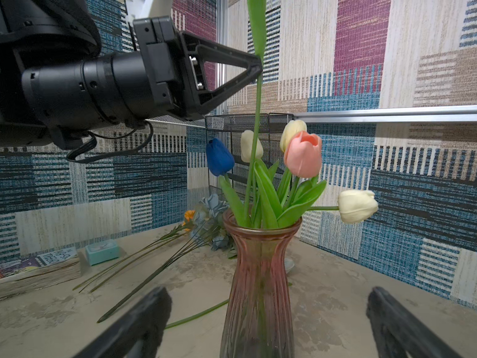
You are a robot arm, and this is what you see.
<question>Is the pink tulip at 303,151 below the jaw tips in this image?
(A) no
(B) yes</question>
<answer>A</answer>
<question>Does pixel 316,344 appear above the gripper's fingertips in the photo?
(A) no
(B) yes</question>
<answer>A</answer>
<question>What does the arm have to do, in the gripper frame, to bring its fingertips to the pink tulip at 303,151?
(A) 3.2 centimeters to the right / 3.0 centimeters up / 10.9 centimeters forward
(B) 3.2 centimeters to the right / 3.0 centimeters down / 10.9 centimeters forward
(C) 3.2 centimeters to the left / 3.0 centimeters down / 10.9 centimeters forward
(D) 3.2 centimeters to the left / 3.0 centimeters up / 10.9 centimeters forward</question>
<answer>A</answer>
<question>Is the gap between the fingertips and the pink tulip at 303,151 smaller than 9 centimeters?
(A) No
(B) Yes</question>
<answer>A</answer>
